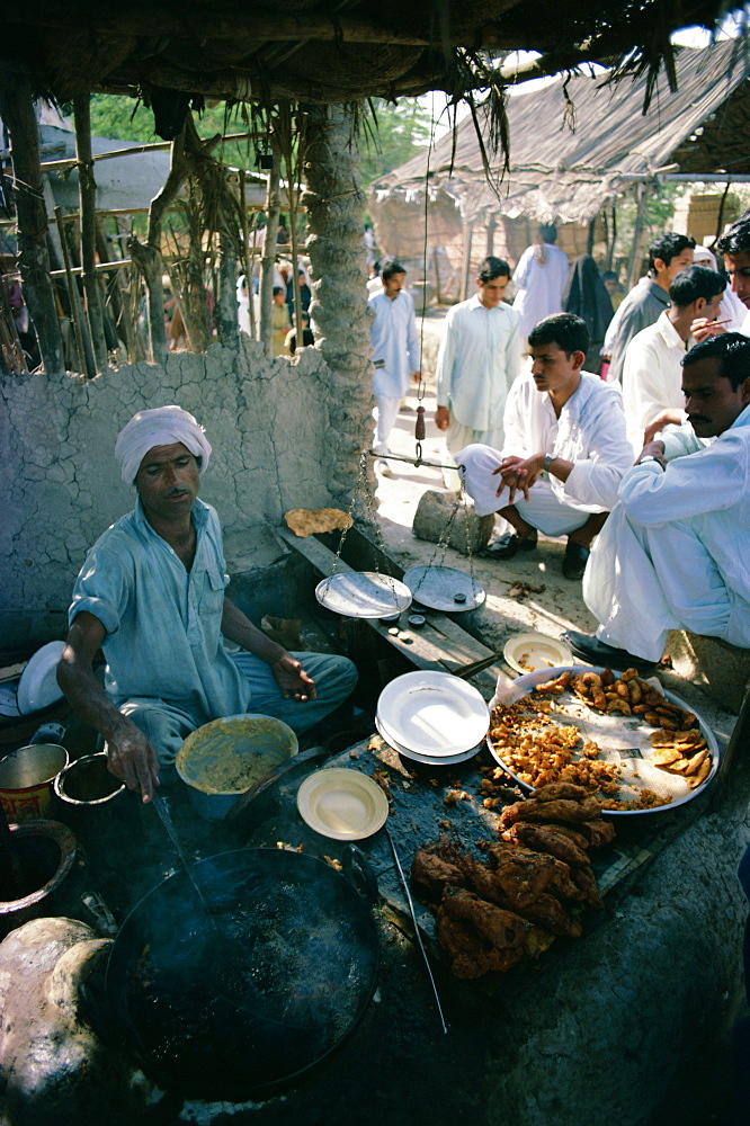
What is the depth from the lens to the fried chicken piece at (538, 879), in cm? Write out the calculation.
Opposite edges: (490, 845), (578, 893)
Real size across the line of sight ~ 35.1 cm
Size in the image = sqrt((578 - 490)**2 + (893 - 845)**2) = 100 px
Focal length ~ 650 px
Distance from the camera = focal length * real size / size in the image = 650 * 35.1 / 100 = 228.2 cm
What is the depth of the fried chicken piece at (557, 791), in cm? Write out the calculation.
Opposite edges: (533, 793), (586, 792)
Real size across the line of sight ~ 21.6 cm
Size in the image = sqrt((586 - 533)**2 + (793 - 792)**2) = 53 px
Distance from the camera = focal length * real size / size in the image = 650 * 21.6 / 53 = 264.9 cm
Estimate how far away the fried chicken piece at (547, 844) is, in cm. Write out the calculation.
Opposite edges: (508, 828), (590, 862)
Real size across the line of sight ~ 33.2 cm
Size in the image = sqrt((590 - 508)**2 + (862 - 828)**2) = 89 px
Distance from the camera = focal length * real size / size in the image = 650 * 33.2 / 89 = 242.5 cm
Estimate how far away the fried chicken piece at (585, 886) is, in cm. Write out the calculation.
Opposite edges: (579, 867), (595, 907)
Real size across the line of sight ~ 15.3 cm
Size in the image = sqrt((595 - 579)**2 + (907 - 867)**2) = 43 px
Distance from the camera = focal length * real size / size in the image = 650 * 15.3 / 43 = 231.3 cm
